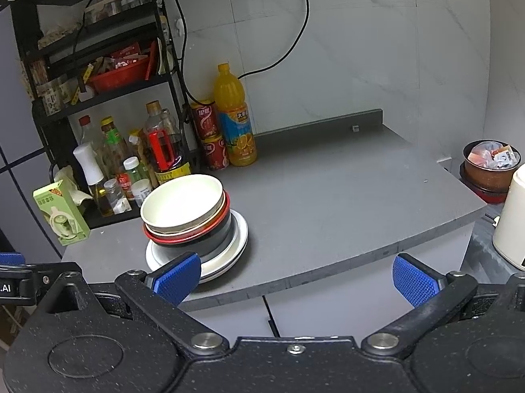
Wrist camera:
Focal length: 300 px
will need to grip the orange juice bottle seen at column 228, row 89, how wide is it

75 millimetres

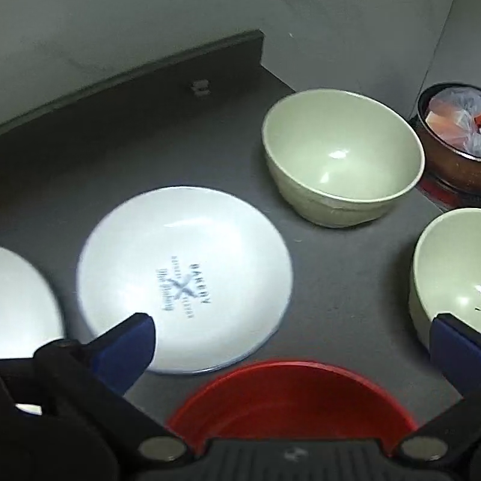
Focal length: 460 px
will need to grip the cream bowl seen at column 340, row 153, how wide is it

137 millimetres

